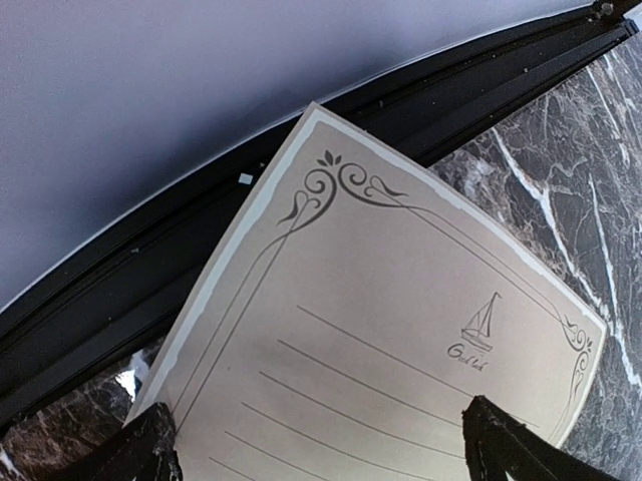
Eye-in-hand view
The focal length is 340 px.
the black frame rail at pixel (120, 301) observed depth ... 9.6 centimetres
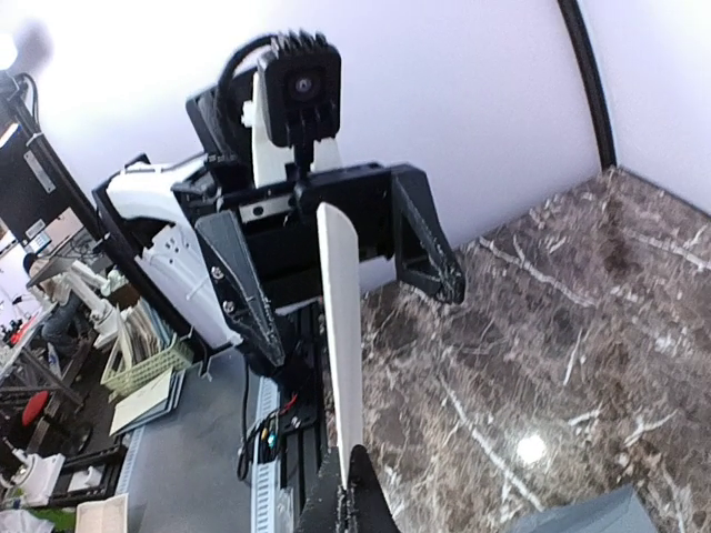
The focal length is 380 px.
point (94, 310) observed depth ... 114.7 centimetres
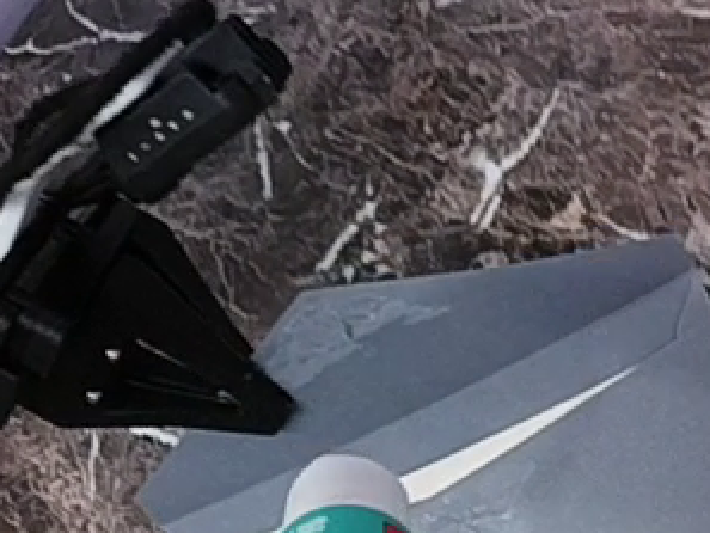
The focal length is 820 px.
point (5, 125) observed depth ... 55.6 centimetres
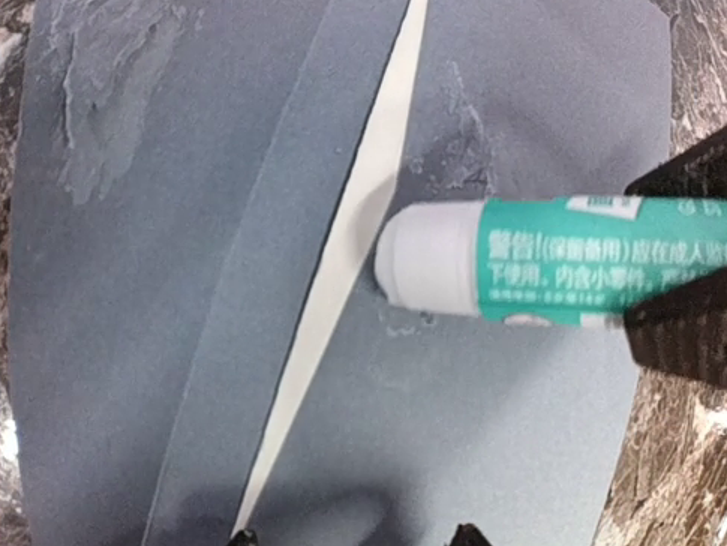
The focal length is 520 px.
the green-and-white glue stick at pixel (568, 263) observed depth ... 7.8 centimetres
